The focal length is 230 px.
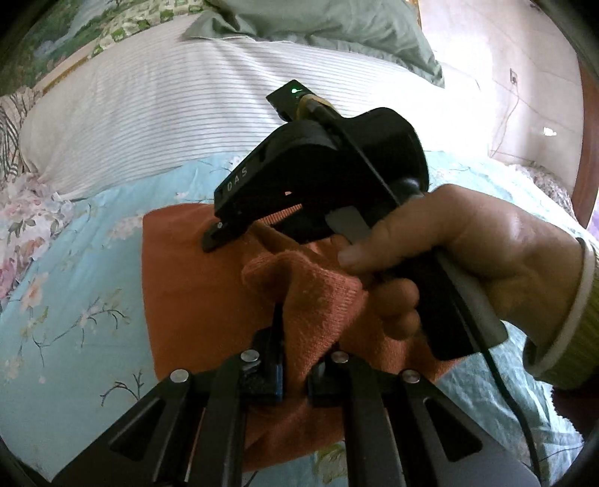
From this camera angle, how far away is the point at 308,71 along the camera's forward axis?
0.365 m

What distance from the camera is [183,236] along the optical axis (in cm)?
21.5

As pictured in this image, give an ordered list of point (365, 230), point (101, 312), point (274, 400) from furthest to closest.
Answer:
point (101, 312), point (365, 230), point (274, 400)

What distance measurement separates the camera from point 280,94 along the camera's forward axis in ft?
0.440

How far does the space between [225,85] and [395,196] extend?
0.415 metres

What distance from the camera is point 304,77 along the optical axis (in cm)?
37.1

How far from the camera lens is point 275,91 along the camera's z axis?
0.451ft

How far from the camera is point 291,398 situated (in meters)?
0.075

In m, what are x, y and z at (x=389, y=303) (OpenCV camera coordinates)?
(0.042, 0.023, 0.095)

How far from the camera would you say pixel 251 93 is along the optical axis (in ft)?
1.195

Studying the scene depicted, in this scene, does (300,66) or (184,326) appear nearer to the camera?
(184,326)

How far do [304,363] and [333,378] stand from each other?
0.012 metres

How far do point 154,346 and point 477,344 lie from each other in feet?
0.650

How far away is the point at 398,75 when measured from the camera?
0.407 meters

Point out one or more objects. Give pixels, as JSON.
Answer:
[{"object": "pale bangle", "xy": [580, 300]}, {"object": "pale blue floral-print bedsheet", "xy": [67, 300]}]

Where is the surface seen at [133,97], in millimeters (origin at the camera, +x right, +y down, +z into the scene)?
(-317, -302, 293)

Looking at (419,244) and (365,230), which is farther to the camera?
(365,230)

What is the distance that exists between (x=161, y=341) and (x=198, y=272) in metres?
0.067
